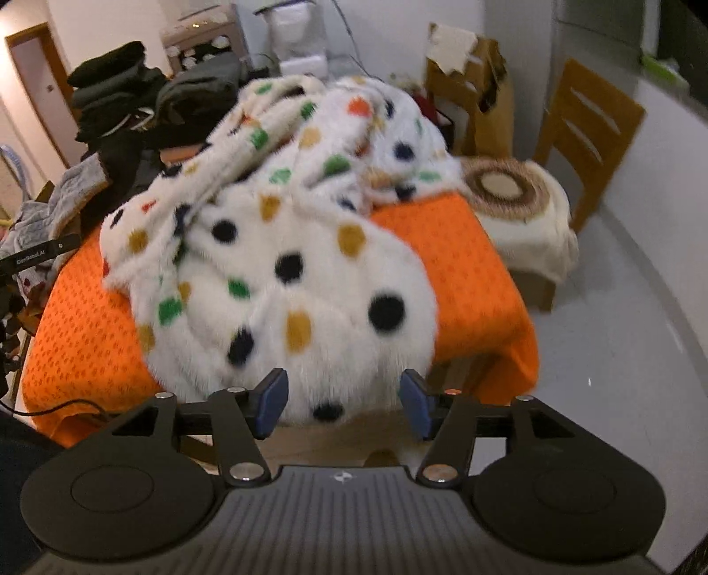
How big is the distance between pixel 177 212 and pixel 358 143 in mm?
250

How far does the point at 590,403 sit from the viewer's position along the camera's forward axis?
2.978 feet

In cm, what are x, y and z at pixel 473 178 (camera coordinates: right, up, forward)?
(43.6, 40.1, 100.3)

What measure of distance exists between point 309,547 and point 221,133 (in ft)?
2.112

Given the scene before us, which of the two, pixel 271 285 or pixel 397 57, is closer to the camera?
pixel 271 285

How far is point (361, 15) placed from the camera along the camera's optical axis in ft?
3.300

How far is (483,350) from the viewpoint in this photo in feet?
1.241

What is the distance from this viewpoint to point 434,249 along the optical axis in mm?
405

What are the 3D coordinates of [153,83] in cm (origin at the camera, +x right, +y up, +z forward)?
(-48.8, 54.9, 61.3)

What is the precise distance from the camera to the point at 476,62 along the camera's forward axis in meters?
0.913

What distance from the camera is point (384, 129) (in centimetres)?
45.3

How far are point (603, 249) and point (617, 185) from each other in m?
0.371

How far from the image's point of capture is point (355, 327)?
31.8cm

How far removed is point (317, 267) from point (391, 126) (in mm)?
271

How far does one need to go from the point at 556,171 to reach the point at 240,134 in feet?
3.942

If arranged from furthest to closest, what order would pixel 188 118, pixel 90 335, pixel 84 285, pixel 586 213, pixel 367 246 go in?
pixel 586 213
pixel 188 118
pixel 84 285
pixel 90 335
pixel 367 246

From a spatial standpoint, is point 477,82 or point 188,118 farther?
point 477,82

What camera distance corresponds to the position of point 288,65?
848 mm

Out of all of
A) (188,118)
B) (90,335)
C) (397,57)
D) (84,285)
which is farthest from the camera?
(397,57)

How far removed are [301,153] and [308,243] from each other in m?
0.131

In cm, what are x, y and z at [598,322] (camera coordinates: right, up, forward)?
(107.0, -10.5, 108.2)

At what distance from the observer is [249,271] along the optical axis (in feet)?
1.193

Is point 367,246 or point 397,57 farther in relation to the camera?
point 397,57
